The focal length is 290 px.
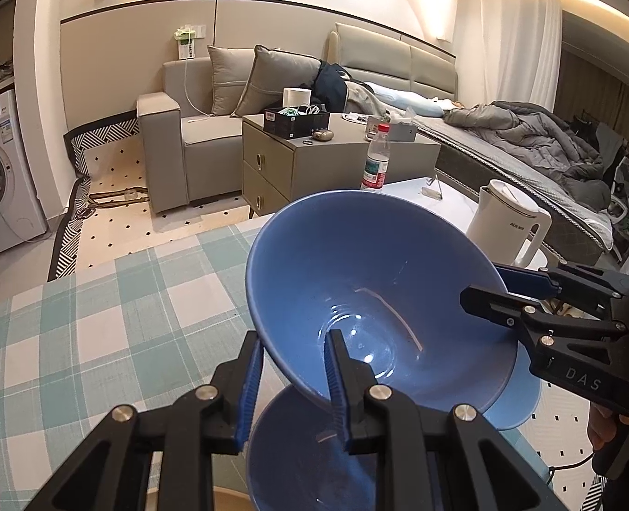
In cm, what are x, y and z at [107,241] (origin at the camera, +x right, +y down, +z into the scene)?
(-94.6, -7.5, 105.4)

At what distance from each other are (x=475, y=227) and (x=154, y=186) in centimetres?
125.3

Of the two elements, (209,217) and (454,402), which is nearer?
(454,402)

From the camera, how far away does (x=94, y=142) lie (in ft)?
4.351

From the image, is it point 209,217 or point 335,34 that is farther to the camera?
point 335,34

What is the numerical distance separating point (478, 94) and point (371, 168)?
290.3 cm

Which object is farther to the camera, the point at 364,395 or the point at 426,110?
the point at 426,110

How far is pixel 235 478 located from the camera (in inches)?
7.67

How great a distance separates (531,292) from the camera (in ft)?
0.508

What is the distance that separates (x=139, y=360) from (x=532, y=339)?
362 millimetres

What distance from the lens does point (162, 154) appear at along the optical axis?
1051mm

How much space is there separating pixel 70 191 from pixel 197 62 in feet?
3.597

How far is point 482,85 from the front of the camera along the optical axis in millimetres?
2376

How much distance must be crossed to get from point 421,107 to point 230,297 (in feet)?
7.351

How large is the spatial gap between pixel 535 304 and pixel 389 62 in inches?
103.58

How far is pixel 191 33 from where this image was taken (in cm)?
122.2

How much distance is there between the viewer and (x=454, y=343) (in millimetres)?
174

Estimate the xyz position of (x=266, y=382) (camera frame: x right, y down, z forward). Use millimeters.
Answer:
(-51, 137, 283)

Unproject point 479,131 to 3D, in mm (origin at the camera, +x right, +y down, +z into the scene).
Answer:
(1273, -953, 1756)

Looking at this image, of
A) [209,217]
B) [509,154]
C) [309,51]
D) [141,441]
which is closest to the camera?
[141,441]

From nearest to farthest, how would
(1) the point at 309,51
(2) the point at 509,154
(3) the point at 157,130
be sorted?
(3) the point at 157,130, (2) the point at 509,154, (1) the point at 309,51

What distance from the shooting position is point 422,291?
8.15 inches

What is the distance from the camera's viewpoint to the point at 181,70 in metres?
1.307
